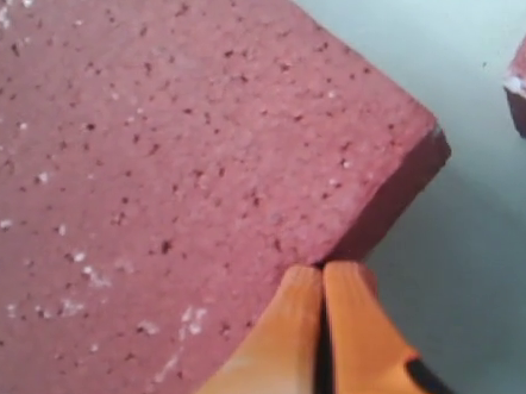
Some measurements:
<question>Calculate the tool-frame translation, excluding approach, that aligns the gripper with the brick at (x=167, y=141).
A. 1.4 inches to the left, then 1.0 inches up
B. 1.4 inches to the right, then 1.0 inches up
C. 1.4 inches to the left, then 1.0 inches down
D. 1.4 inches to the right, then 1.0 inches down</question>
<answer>A</answer>
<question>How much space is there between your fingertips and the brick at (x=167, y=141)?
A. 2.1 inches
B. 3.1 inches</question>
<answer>A</answer>
